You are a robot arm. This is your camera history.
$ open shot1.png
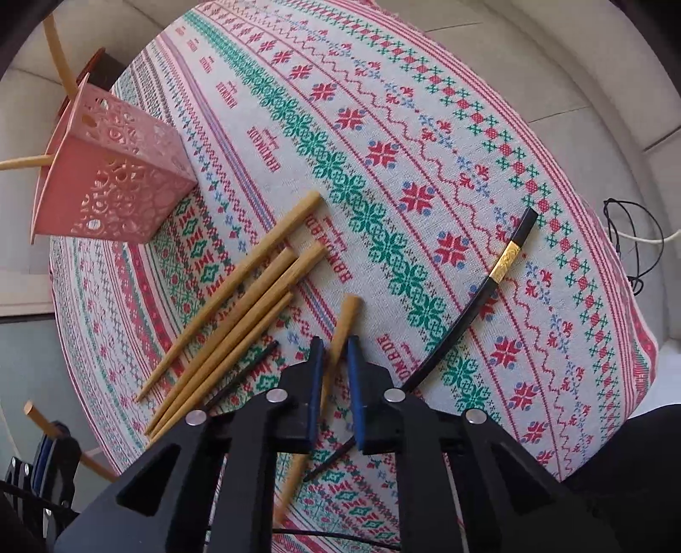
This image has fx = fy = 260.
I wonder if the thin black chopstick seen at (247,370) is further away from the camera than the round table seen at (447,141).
yes
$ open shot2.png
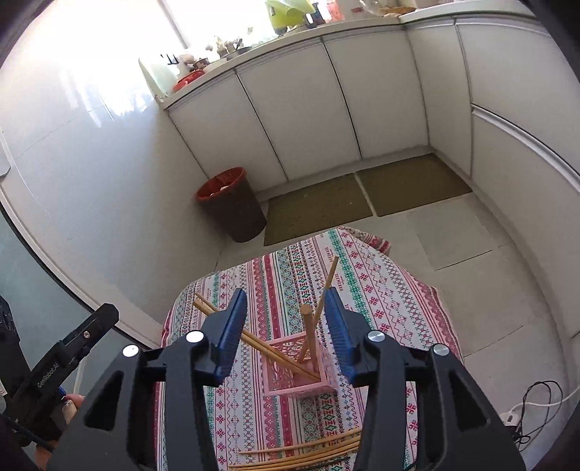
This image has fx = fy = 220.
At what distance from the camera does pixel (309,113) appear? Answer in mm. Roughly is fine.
~906 mm
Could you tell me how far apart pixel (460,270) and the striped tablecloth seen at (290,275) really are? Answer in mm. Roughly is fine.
~553 mm
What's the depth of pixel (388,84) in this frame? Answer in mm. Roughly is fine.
~762 mm
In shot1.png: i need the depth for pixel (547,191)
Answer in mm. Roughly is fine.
~96 mm
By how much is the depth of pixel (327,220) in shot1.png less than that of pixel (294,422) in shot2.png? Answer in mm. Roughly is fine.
133 mm
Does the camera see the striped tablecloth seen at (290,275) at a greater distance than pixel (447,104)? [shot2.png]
no
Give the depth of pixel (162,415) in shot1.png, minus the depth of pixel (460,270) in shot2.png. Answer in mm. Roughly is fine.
-385 mm
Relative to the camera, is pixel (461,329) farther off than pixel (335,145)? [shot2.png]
no
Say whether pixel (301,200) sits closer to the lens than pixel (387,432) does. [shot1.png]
no
